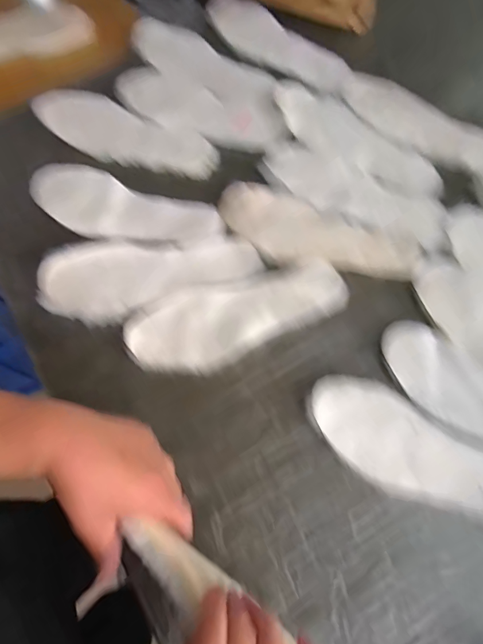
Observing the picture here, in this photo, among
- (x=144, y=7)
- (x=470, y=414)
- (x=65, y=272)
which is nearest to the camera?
(x=470, y=414)

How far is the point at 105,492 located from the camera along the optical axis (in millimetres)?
305

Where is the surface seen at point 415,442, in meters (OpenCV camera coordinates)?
(0.183, 0.127, 0.417)

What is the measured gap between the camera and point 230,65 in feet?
1.891

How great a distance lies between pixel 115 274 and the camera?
1.605ft

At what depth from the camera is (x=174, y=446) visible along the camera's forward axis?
0.423 m

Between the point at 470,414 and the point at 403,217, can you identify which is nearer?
the point at 470,414

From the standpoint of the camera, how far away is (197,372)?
0.453m

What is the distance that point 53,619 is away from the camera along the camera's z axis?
48.5cm

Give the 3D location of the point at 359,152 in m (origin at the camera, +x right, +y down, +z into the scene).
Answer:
(0.164, -0.236, 0.551)

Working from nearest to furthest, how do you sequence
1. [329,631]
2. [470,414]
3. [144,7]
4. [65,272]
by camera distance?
[329,631]
[470,414]
[65,272]
[144,7]

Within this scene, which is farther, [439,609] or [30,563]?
[30,563]

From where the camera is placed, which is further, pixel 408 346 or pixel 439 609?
pixel 408 346

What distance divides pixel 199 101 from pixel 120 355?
396 mm

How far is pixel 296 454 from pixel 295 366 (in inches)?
3.84

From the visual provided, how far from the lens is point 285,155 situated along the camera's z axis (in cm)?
55.4

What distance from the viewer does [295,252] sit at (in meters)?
0.498

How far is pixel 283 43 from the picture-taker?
60.8cm

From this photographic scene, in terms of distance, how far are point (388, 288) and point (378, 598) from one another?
12.90 inches

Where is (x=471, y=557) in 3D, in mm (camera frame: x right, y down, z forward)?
(224, 230, 386)

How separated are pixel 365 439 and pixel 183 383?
207 mm

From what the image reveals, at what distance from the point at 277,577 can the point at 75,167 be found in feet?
1.848

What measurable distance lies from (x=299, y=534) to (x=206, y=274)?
0.305 metres
